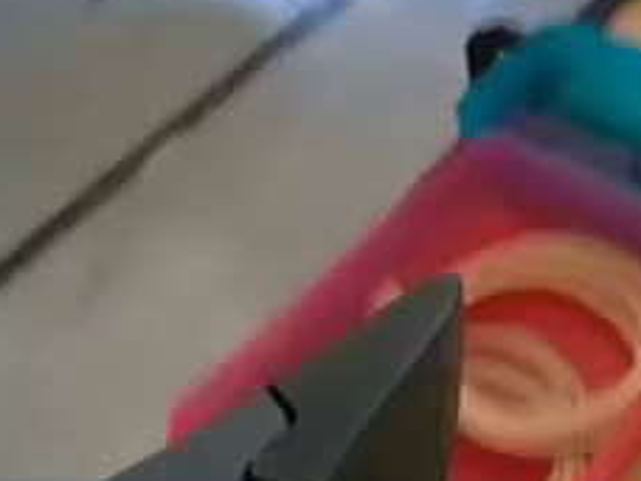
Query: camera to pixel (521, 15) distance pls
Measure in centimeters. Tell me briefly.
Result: 226 cm.
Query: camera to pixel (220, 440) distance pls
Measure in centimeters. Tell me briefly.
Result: 7 cm.
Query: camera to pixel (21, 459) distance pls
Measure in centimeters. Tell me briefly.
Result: 166 cm.
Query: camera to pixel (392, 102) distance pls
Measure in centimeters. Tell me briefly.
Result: 213 cm.
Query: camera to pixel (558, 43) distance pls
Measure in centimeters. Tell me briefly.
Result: 62 cm.
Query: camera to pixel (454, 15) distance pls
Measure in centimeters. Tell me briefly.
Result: 233 cm.
